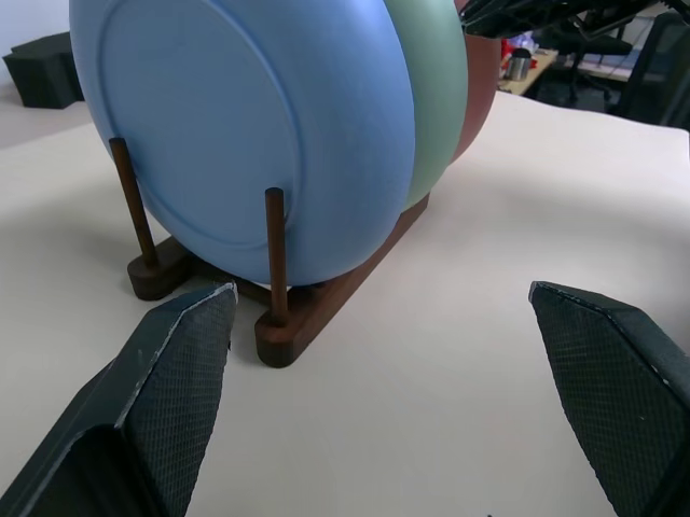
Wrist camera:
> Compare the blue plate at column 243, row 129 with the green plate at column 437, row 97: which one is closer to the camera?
The blue plate.
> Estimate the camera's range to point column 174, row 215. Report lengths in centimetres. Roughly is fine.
Approx. 23 cm.
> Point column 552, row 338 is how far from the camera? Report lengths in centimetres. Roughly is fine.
Approx. 9 cm.
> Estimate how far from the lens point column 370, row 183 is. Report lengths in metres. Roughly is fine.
Approx. 0.17 m.
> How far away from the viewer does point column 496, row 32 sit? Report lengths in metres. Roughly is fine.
Approx. 0.23 m.
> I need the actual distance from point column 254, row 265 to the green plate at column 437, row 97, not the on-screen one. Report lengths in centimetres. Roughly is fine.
Approx. 12 cm.
